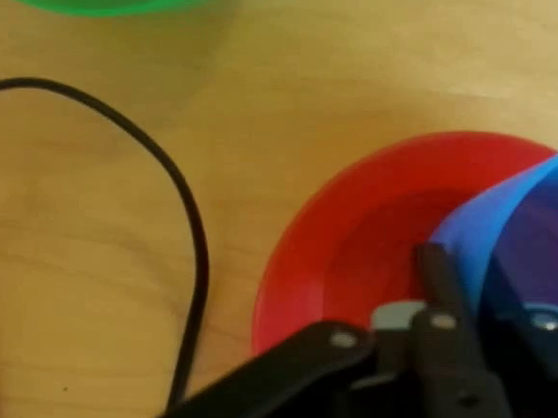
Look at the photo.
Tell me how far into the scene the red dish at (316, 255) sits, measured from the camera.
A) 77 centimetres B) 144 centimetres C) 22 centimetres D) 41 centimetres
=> C
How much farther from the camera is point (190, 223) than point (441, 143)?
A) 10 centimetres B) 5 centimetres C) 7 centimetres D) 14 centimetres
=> B
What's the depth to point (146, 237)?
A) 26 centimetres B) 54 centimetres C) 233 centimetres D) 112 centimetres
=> A
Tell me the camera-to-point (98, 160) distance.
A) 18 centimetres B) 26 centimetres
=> B
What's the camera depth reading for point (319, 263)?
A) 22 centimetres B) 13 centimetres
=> A
